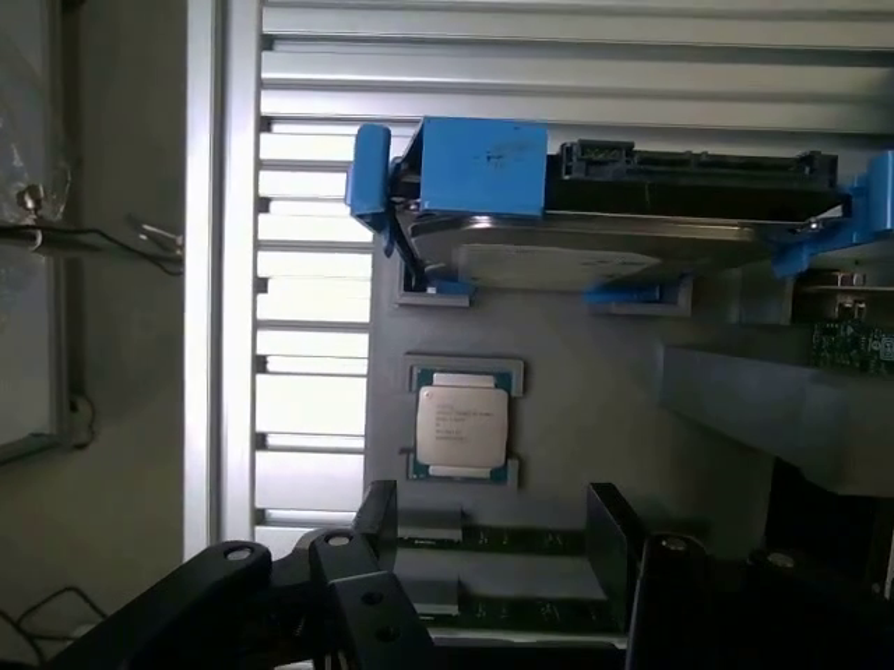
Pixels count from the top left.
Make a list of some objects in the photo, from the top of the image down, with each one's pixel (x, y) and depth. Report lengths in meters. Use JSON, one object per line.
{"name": "green circuit board", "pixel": [861, 346], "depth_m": 0.215}
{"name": "green circuit board", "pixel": [486, 539], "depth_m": 0.261}
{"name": "green circuit board", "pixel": [477, 612], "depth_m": 0.262}

